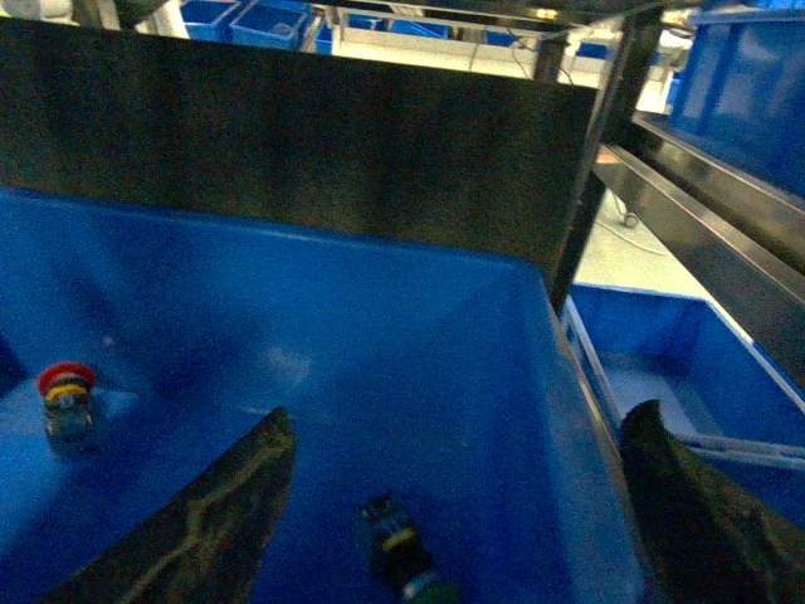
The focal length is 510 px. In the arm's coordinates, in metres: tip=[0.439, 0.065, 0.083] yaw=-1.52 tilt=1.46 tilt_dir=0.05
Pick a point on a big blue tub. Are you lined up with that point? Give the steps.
Big blue tub: pixel (425, 342)
Going straight down, the gripper lands: below the picture
Offset right in the picture ≈ 0.005 m
Offset up in the picture ≈ 0.202 m
Picture right, in the arm's axes = (cos(yaw), sin(yaw)) = (cos(-1.52), sin(-1.52)) = (0.051, -0.999)
Picture up, in the arm's axes = (-sin(yaw), cos(yaw)) = (0.999, 0.051)
Move = offset right * picture right + offset up * picture up = 0.005 * (0.051, -0.999) + 0.202 * (0.999, 0.051) = (0.202, 0.005) m
New position = tip + move = (0.439, 0.065) + (0.202, 0.005) = (0.641, 0.070) m
Distance to move = sqrt(0.202^2 + 0.005^2) = 0.202 m
Lined up (within 0.02 m)? 0.202 >= 0.02, so no
